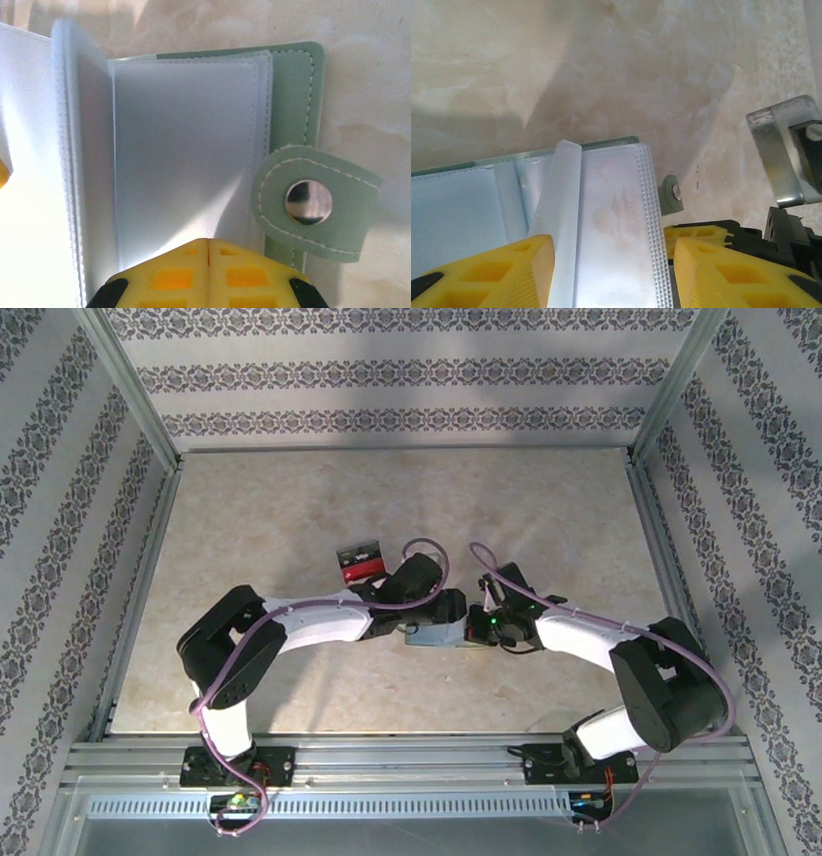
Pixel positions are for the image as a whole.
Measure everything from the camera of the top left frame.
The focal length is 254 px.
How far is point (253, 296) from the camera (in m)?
0.057
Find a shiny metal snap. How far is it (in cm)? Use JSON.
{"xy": [308, 201], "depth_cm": 7.8}
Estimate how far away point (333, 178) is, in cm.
7.6
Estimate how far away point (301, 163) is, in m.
0.077
